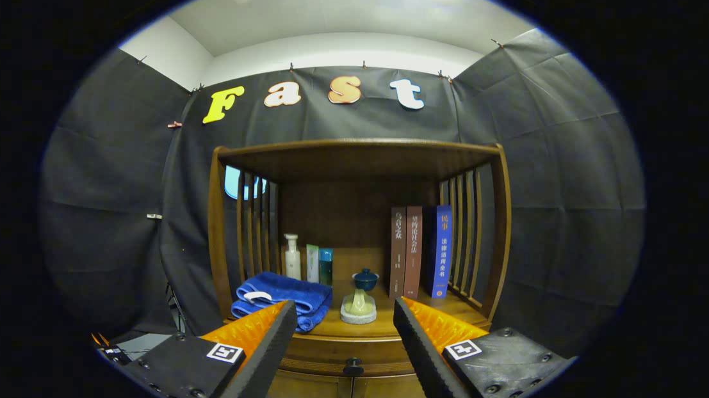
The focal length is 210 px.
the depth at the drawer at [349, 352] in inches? 10.9
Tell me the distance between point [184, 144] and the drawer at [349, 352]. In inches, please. 60.2
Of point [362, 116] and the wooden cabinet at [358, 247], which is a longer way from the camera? point [362, 116]
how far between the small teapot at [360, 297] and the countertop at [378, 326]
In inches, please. 3.0
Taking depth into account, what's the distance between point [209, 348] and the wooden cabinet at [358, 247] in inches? 24.4
